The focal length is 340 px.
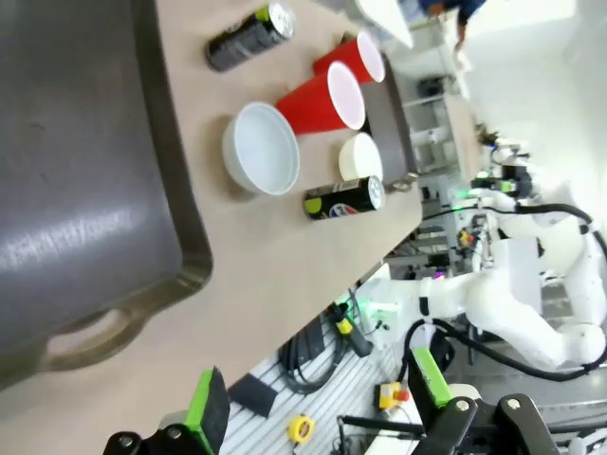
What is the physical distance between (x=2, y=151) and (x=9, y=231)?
6.5cm

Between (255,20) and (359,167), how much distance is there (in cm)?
30.0

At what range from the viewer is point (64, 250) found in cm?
24.3

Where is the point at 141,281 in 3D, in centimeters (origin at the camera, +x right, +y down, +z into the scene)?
(-14.4, 4.3, 29.8)

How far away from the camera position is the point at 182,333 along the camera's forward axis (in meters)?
0.325

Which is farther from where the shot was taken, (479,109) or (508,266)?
(479,109)

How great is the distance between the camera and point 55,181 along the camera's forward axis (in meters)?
0.238

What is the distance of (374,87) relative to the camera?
0.737 metres

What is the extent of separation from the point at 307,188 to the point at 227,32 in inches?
10.03

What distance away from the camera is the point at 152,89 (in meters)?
0.305

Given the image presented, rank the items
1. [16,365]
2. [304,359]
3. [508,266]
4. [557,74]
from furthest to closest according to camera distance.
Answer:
[557,74]
[508,266]
[304,359]
[16,365]

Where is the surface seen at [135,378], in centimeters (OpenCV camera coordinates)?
(-15.0, 13.4, 27.8)

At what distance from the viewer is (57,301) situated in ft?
0.759

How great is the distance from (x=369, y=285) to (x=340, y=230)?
40.3cm

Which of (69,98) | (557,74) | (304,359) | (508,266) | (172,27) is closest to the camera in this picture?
(69,98)

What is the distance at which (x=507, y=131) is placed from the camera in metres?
4.029

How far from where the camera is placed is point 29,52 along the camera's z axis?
8.13 inches

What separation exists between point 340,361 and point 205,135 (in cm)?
64.7

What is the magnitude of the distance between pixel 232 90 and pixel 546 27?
434.2cm

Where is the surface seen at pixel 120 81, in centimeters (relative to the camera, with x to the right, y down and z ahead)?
(-17.4, -15.4, 28.9)

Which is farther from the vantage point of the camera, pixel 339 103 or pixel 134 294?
pixel 339 103

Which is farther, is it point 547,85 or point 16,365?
point 547,85

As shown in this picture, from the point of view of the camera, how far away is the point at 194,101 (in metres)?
0.364
